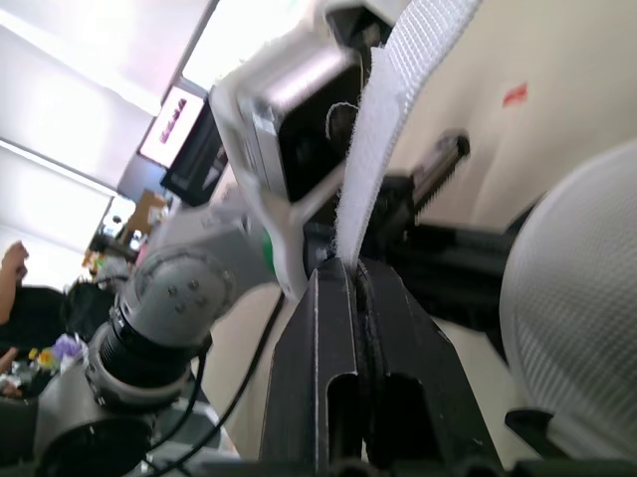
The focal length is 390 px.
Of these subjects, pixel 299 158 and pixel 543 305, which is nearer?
pixel 543 305

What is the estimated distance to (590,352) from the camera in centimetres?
7.7

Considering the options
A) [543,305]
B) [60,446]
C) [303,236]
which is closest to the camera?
[543,305]

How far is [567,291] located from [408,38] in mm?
62

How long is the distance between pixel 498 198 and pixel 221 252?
0.14 meters

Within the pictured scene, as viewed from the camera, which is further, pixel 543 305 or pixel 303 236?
pixel 303 236

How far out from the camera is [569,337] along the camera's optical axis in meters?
0.08

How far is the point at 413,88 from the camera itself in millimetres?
70

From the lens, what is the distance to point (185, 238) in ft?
0.69

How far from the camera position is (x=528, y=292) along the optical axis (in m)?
0.09

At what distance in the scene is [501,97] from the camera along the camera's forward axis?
0.20 meters

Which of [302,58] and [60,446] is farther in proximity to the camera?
[60,446]

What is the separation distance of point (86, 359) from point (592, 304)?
278 mm

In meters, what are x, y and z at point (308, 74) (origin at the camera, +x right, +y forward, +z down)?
(-0.003, 0.122, -0.054)

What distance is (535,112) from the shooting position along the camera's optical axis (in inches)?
6.83

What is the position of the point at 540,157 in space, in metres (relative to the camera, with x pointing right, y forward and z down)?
(0.093, 0.161, -0.036)

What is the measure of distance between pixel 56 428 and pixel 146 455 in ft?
0.20

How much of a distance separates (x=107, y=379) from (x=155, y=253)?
3.56 inches

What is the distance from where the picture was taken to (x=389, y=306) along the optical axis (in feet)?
0.23

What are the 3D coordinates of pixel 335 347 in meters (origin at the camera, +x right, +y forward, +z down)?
(0.003, 0.062, 0.017)

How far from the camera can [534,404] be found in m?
0.09

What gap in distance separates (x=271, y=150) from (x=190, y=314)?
0.13m

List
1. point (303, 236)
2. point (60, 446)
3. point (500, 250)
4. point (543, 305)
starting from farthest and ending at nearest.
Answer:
point (60, 446) → point (303, 236) → point (500, 250) → point (543, 305)
